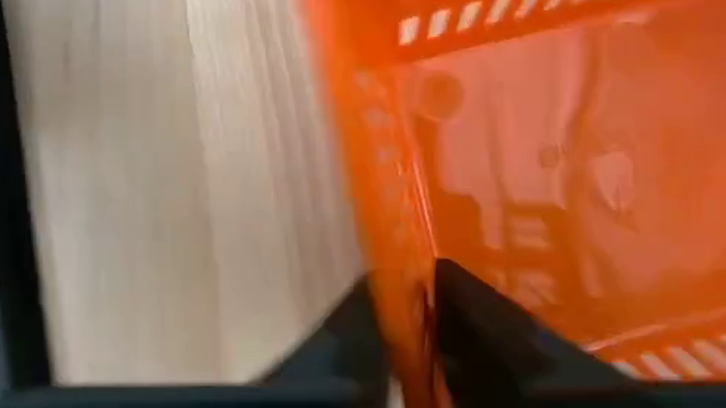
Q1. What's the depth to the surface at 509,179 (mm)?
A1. 124 millimeters

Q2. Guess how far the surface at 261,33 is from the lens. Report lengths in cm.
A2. 12.7 centimeters

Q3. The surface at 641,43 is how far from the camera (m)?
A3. 0.122 meters

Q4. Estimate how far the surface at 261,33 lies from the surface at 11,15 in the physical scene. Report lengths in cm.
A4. 6.8 centimeters

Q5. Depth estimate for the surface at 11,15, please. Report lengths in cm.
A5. 13.0 centimeters

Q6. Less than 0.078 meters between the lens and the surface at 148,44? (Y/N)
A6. N

